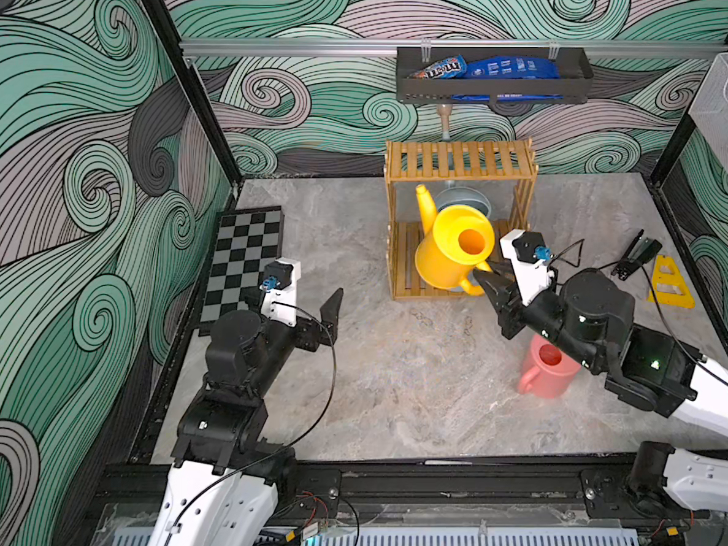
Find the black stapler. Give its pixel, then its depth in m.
(645, 249), 1.050 m
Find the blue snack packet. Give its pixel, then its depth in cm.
(546, 67), 94.2 cm
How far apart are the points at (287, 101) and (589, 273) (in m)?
0.866
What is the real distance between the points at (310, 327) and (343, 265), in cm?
43.4
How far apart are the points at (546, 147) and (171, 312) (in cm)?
99.7
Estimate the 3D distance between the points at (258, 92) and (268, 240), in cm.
36.1
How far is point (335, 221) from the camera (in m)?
1.141
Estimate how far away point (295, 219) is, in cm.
114.2
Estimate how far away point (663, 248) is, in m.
1.070
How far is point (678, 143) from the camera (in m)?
1.167
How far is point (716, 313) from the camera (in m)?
1.025
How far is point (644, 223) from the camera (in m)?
1.140
